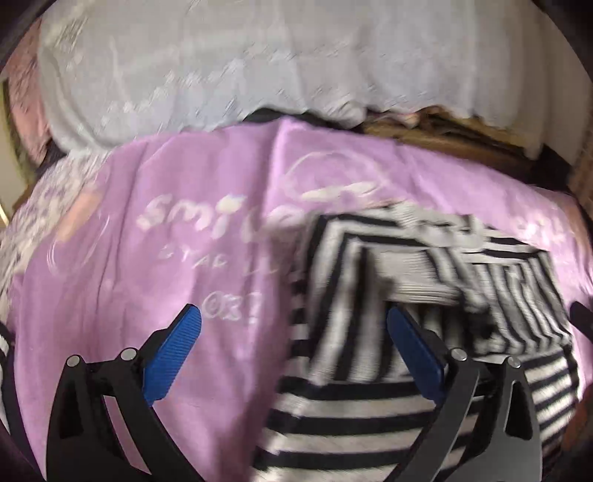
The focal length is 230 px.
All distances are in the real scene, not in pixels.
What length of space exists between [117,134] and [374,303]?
2.602ft

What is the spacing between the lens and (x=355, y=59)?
386 mm

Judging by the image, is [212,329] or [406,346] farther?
[212,329]

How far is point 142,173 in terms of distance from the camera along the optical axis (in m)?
0.33

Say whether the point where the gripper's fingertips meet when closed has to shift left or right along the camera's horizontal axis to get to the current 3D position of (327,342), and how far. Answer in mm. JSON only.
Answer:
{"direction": "right", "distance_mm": 25}

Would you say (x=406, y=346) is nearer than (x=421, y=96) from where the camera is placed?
Yes

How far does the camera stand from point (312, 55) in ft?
1.31

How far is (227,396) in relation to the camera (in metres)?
0.14

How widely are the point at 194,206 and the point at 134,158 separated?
0.28 meters

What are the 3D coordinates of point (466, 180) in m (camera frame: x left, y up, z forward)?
(-0.317, 0.116, 0.317)

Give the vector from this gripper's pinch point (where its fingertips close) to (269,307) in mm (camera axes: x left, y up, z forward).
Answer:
(21, -21, 63)

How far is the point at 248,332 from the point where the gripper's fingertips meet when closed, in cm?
6.9

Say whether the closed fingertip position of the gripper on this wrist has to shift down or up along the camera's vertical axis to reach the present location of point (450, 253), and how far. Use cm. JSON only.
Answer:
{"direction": "up", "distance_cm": 2.4}

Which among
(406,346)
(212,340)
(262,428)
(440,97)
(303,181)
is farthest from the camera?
(440,97)

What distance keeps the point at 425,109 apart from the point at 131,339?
729 millimetres

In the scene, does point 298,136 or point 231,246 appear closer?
point 231,246

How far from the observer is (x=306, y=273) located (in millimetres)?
197

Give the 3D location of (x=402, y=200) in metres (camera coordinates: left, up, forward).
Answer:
(-0.157, 0.063, 0.299)

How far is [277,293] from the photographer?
205mm

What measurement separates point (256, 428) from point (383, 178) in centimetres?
35.8

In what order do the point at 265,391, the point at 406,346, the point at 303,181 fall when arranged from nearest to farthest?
the point at 406,346 < the point at 265,391 < the point at 303,181

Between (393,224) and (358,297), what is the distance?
4.84 inches

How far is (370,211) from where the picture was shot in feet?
0.91

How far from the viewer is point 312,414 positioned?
0.12 meters

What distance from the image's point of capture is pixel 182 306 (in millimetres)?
189

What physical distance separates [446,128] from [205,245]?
64.5 cm

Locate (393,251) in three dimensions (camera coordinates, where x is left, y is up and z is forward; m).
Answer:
(-0.108, -0.009, 0.231)
